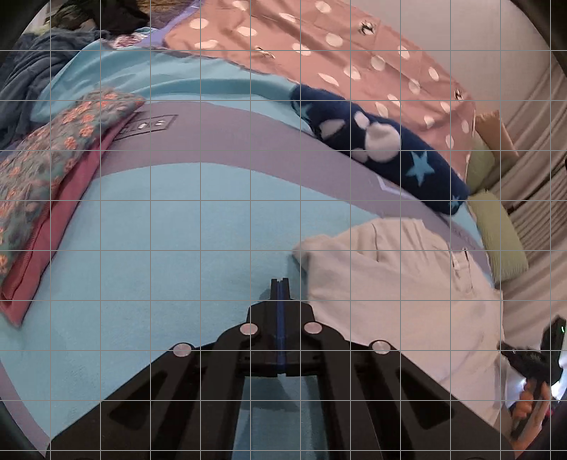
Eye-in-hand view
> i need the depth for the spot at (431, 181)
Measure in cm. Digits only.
28.9
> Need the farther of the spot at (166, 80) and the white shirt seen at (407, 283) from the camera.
spot at (166, 80)
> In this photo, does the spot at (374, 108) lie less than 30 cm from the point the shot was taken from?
nope
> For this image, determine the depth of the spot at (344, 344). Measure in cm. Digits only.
6.7
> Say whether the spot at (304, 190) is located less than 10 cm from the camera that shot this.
nope
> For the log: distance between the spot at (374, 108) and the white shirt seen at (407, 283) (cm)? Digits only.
59.7
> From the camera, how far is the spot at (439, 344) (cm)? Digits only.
13.2
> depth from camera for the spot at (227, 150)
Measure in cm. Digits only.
18.6
